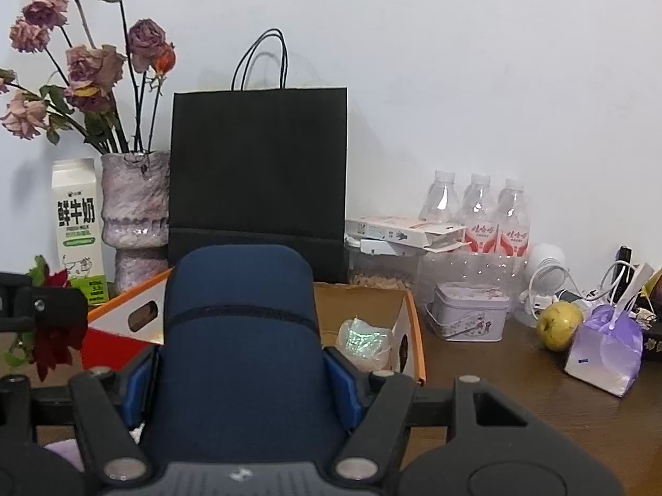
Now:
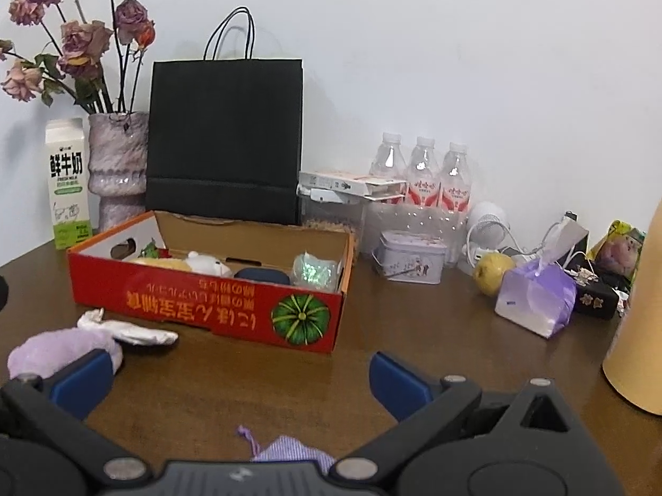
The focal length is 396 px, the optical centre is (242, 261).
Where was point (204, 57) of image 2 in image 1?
[232, 87]
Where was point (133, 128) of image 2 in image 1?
[152, 170]
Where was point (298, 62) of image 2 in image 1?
[343, 91]
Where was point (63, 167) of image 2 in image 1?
[73, 215]
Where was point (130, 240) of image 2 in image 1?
[151, 303]
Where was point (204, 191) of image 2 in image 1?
[235, 243]
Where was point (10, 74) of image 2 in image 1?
[10, 107]
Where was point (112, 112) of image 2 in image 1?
[128, 152]
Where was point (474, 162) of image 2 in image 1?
[529, 198]
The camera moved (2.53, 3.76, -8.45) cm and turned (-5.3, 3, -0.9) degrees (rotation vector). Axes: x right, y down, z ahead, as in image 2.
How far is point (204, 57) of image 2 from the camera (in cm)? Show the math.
Match in image 1: (232, 87)
Lens distortion: too large to triangulate
Depth ≈ 66.1 cm
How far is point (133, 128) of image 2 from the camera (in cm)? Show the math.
Match in image 1: (152, 170)
Lens distortion: too large to triangulate
Depth ≈ 62.3 cm
